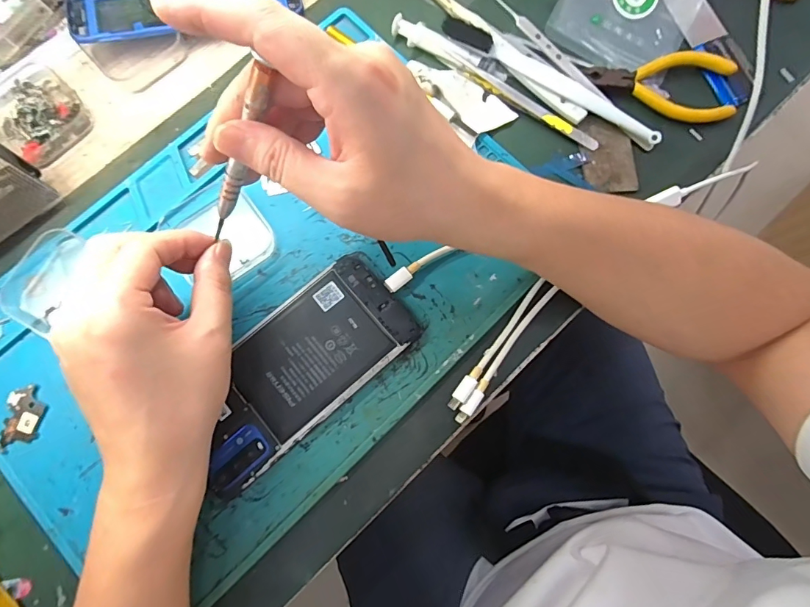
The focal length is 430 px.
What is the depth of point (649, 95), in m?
0.305
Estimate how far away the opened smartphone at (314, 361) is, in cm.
27.4
